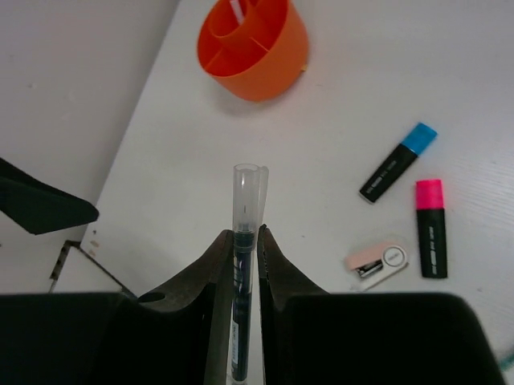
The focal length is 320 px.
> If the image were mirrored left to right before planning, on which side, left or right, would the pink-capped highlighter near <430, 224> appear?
left
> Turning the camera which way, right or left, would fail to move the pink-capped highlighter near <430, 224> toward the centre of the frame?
left
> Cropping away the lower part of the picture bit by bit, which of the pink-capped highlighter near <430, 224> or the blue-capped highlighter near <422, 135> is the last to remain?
the blue-capped highlighter
